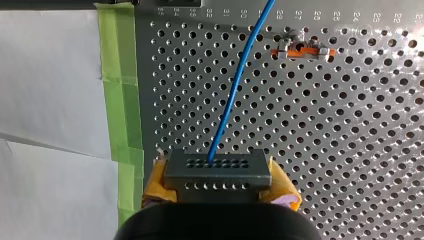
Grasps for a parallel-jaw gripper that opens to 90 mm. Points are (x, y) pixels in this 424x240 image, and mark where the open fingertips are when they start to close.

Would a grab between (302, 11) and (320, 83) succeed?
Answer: Yes

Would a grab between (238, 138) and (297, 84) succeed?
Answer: No

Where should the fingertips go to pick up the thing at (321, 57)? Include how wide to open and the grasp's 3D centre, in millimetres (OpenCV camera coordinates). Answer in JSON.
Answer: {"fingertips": [[296, 70], [305, 25]], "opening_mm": 32, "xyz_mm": [63, -58, 218]}

